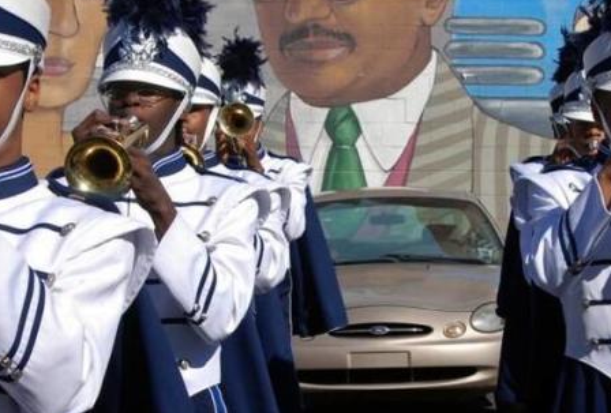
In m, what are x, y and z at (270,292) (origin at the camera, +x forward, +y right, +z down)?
(7.78, -0.14, 0.35)

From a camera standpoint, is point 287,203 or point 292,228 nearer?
point 287,203

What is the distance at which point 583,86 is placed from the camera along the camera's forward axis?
8.69 metres

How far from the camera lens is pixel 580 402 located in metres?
6.37

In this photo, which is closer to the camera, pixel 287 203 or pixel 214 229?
pixel 214 229

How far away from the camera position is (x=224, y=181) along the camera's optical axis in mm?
6358

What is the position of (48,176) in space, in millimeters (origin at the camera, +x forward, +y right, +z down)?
(5877, -779, -91)

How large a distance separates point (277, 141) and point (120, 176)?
16.1 m

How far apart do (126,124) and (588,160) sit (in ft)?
7.97

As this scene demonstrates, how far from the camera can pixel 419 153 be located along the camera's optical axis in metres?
21.3

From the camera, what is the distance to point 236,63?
38.2 ft

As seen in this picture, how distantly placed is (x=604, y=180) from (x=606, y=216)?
0.38 feet

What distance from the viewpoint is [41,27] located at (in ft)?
14.0

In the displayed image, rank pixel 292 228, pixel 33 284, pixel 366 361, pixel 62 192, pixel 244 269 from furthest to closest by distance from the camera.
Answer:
pixel 366 361 > pixel 292 228 > pixel 244 269 > pixel 62 192 > pixel 33 284

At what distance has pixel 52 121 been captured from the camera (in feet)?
70.7

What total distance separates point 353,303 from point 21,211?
882 cm

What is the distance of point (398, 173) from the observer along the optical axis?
2130 centimetres

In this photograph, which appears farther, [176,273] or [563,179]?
[563,179]

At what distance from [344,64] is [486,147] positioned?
182 cm

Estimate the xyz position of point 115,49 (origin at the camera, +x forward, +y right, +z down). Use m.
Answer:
(6.32, -0.62, -0.51)

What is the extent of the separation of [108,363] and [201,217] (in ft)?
6.40

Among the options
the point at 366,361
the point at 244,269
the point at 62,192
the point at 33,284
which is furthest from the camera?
the point at 366,361

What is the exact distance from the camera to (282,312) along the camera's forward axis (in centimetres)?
821
